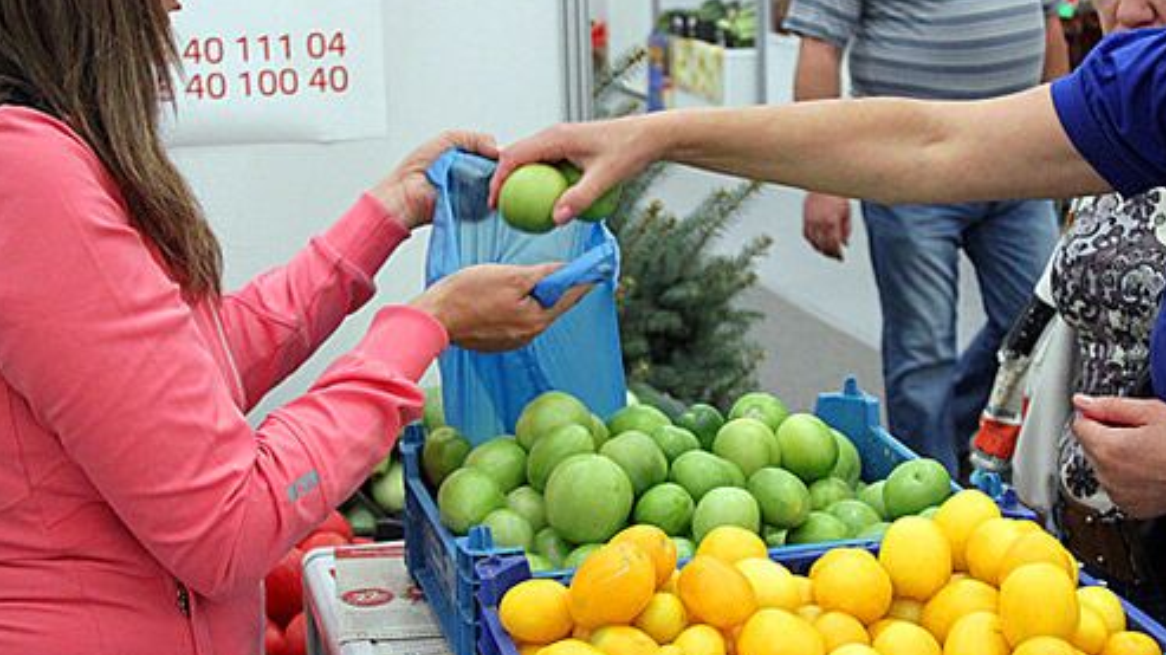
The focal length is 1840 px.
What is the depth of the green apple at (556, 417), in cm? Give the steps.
Endpoints: (515, 438), (587, 406)
True size ≈ 8.4 cm
Size in pixels = √((587 - 515)² + (438 - 406)²) = 79 px
Distance = focal length · true size / size in pixels = 1840 · 8.4 / 79 = 195.6 cm
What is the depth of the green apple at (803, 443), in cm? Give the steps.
Endpoints: (807, 413), (807, 481)
True size ≈ 7.6 cm
Size in pixels = 481 - 413 = 68 px
Distance = focal length · true size / size in pixels = 1840 · 7.6 / 68 = 205.6 cm
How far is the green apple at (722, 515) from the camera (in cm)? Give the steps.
Endpoints: (692, 515), (761, 515)
True size ≈ 6.9 cm
Size in pixels = 761 - 692 = 69 px
Distance = focal length · true size / size in pixels = 1840 · 6.9 / 69 = 184.0 cm
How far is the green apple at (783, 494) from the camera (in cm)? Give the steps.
Endpoints: (748, 491), (809, 491)
True size ≈ 6.3 cm
Size in pixels = 809 - 748 = 61 px
Distance = focal length · true size / size in pixels = 1840 · 6.3 / 61 = 190.0 cm
